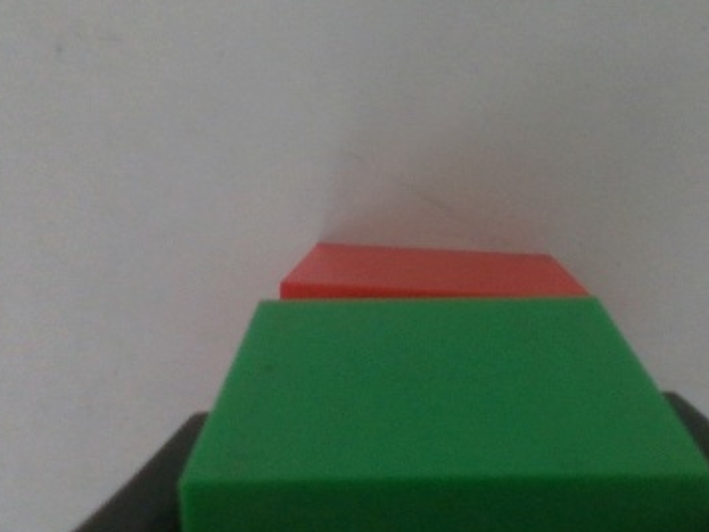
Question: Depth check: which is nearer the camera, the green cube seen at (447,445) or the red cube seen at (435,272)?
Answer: The green cube

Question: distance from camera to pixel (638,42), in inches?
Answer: 7 in

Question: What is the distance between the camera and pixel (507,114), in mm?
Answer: 182 mm

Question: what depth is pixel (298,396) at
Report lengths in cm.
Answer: 10 cm

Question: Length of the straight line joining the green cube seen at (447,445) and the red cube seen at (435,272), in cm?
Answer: 8 cm

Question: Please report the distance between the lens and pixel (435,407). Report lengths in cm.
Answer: 10 cm

